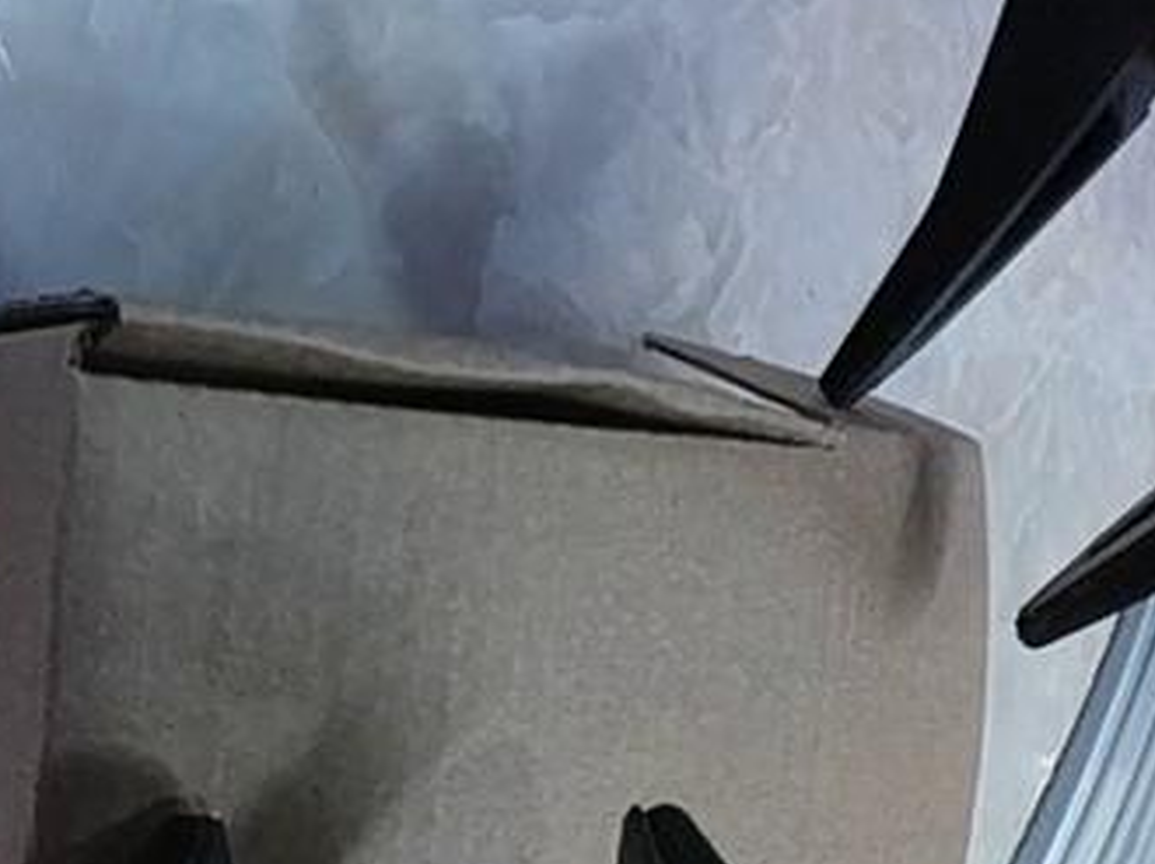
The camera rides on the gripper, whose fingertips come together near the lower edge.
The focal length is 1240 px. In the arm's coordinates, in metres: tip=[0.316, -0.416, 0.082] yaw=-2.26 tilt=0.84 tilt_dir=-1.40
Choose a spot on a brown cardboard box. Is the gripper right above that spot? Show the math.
Brown cardboard box: pixel (407, 606)
Where the gripper would land: (355, 833)
Gap right in the picture ≈ 0.006 m
Gap up in the picture ≈ 0.021 m
Picture right, in the arm's axes = (cos(yaw), sin(yaw)) = (cos(-2.26), sin(-2.26)) = (-0.636, -0.772)
Picture up, in the arm's axes = (-sin(yaw), cos(yaw)) = (0.772, -0.636)
Move = gap right × picture right + gap up × picture up = 0.006 × (-0.636, -0.772) + 0.021 × (0.772, -0.636) = (0.012, -0.018) m
New position = tip + move = (0.316, -0.416) + (0.012, -0.018) = (0.328, -0.434) m
Length of the move = √(0.012² + (-0.018)²) = 0.022 m
Lined up (within 0.02 m)? 0.022 ≥ 0.02, so no
